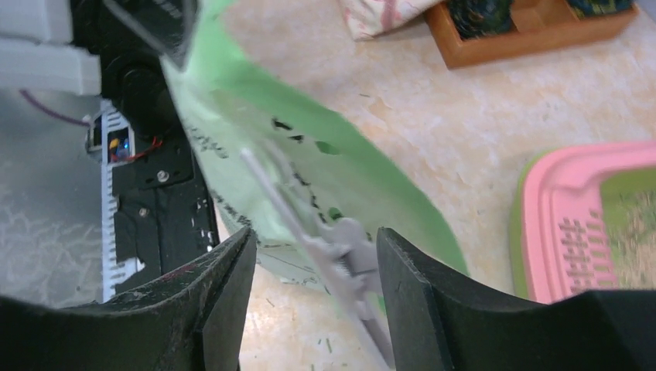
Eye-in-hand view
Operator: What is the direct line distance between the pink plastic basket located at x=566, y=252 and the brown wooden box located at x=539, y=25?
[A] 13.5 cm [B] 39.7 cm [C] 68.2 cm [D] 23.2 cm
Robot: [B]
